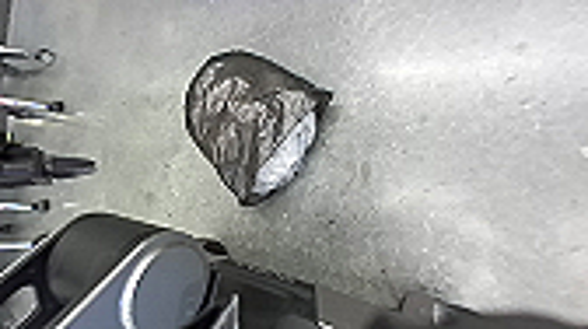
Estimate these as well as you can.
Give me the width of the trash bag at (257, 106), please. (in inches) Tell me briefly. The width of the trash bag at (257, 106) is 12.2 in.
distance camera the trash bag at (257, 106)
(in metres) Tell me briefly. The distance from the camera to the trash bag at (257, 106) is 0.697 m.
